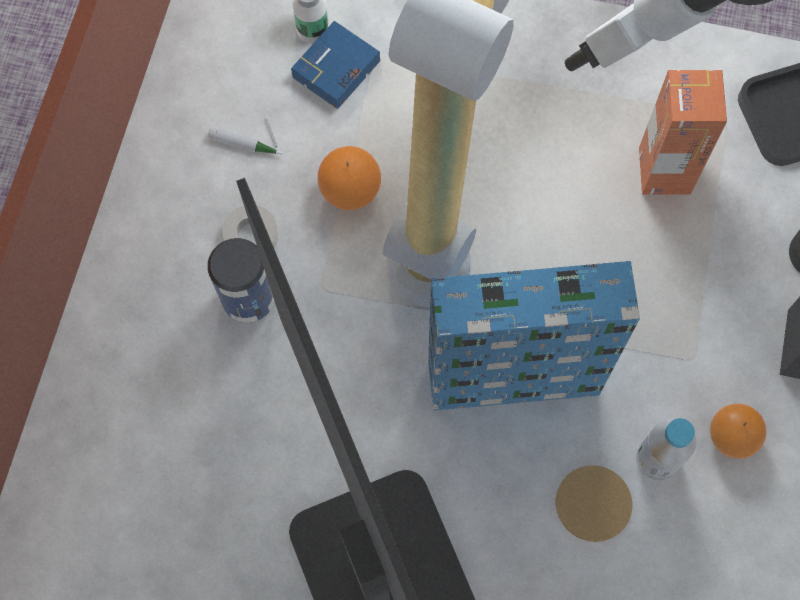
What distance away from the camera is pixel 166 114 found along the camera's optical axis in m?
1.660

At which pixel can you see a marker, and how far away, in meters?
(240, 141), 1.629 meters

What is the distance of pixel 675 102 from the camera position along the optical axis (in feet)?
4.694

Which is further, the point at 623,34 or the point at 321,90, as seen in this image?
the point at 321,90

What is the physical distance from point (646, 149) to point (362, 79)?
37.9cm

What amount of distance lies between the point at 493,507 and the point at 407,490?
103mm

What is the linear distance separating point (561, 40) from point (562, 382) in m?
0.499

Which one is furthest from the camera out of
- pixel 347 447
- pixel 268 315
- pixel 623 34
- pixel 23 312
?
pixel 268 315

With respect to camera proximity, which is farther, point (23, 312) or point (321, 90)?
point (321, 90)

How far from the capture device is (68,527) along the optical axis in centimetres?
148.4

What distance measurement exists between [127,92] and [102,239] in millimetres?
192

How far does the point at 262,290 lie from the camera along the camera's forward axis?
4.891 ft

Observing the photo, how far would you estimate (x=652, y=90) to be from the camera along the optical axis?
166.3cm

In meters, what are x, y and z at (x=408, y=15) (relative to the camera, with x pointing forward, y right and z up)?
(1.088, 0.007, 0.244)

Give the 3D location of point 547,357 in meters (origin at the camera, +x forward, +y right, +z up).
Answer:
(1.351, 0.157, -0.061)

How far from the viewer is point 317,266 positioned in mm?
1587

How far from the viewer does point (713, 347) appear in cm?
154.7

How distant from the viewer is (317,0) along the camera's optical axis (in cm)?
161.8
